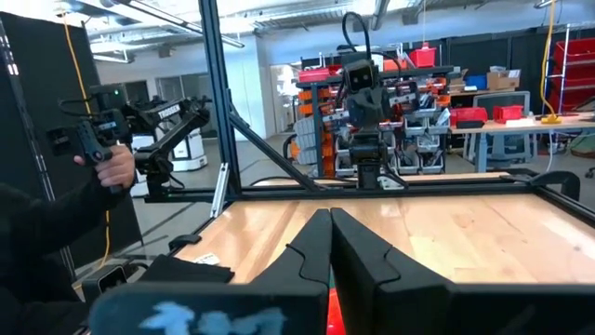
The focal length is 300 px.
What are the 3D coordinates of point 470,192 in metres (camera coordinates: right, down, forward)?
(0.401, 0.054, 0.699)

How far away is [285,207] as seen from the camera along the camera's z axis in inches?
28.88

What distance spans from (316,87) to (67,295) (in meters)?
2.176

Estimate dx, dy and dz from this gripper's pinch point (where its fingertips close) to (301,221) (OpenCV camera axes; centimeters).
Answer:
(-0.4, 9.4, 53.4)

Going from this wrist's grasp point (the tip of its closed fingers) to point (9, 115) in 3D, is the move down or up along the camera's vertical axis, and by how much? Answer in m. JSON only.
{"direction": "up", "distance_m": 0.359}

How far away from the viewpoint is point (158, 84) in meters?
4.868

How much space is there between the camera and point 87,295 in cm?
39.6

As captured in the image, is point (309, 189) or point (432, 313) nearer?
point (432, 313)

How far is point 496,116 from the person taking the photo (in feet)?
7.483

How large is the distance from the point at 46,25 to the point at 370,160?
256.3cm

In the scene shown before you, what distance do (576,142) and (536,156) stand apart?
2.475ft

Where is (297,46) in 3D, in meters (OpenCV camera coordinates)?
(-0.013, -1.932, 4.734)

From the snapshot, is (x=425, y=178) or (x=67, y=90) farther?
(x=67, y=90)

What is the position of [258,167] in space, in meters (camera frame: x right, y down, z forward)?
(-0.472, -0.023, 3.577)

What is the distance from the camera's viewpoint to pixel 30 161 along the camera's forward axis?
1.998m

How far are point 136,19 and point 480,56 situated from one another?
4.810m

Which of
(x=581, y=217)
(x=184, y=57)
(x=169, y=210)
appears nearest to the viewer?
(x=581, y=217)

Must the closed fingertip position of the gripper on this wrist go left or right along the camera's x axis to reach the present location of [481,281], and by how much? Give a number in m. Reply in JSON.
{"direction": "right", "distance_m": 0.231}

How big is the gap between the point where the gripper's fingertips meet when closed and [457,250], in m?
0.452

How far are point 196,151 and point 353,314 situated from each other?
462.9cm

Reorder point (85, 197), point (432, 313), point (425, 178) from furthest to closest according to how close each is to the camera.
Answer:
point (425, 178), point (85, 197), point (432, 313)

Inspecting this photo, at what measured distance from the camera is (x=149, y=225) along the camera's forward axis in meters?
2.961

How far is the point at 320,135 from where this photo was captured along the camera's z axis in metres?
2.718

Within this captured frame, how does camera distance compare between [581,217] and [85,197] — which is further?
[85,197]

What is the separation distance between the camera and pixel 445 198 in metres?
0.693

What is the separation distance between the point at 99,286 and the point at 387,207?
0.547m

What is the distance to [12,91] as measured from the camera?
193.6cm
